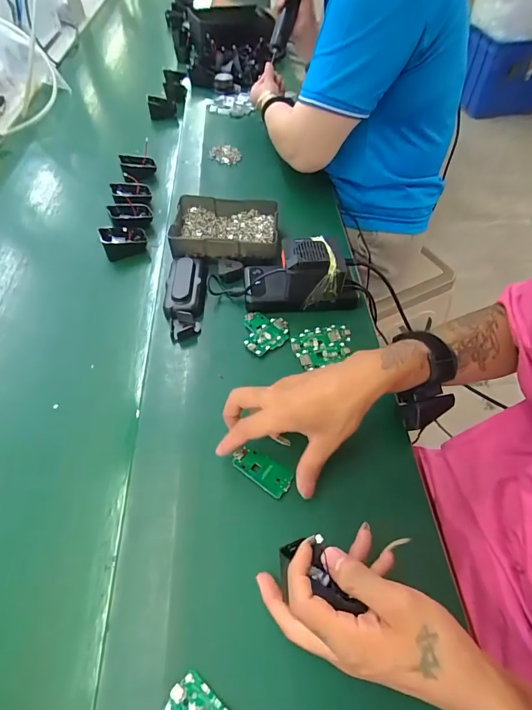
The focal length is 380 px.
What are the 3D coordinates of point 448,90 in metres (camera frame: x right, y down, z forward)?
(0.304, -0.442, 0.628)

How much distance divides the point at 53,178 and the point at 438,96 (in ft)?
2.404

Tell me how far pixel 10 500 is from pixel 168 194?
0.594 meters

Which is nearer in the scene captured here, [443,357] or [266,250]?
[443,357]

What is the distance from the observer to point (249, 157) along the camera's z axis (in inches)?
31.85

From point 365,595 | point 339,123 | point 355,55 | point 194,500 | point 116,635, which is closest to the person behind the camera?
point 365,595

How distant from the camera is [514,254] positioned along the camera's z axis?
178.9 centimetres

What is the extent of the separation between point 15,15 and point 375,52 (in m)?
1.085

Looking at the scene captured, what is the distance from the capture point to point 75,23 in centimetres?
140.1

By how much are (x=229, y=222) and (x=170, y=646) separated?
555 mm

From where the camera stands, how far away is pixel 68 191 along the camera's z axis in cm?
73.2

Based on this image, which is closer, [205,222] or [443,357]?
[443,357]

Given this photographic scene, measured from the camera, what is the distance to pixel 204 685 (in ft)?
0.933

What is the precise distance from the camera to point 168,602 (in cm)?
31.9

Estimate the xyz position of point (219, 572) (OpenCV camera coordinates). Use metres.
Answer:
(-0.042, 0.197, 0.341)

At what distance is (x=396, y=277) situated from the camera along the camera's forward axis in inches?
33.42

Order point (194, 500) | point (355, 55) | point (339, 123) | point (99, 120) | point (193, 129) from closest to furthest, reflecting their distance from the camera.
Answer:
point (194, 500) < point (355, 55) < point (339, 123) < point (193, 129) < point (99, 120)

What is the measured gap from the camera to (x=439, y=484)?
47.0 cm

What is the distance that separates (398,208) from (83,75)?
1.292 meters

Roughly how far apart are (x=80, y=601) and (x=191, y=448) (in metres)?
0.382

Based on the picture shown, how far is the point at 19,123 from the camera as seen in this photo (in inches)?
34.68

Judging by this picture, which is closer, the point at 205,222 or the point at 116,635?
the point at 116,635

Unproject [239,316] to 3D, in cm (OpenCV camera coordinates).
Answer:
(-3.6, -5.4, 52.2)
